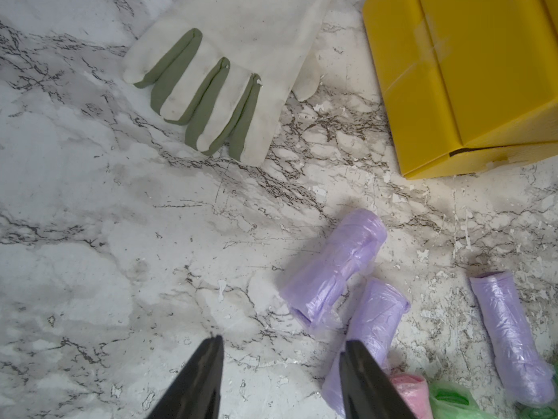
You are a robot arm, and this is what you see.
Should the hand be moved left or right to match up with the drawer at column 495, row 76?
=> right
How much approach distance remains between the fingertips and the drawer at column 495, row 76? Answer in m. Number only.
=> 0.142
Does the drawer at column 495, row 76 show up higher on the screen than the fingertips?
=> yes
